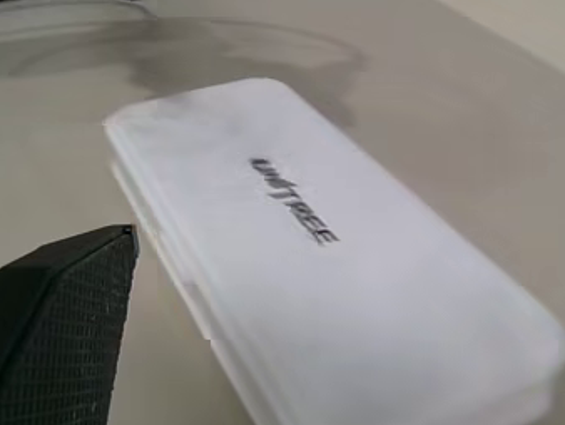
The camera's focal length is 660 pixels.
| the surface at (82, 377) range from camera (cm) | 7.8 |
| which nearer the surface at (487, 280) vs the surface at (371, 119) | surface at (487, 280) |
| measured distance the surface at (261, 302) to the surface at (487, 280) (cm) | 8.1 |
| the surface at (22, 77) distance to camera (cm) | 41.3 |
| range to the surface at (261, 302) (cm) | 22.7 |
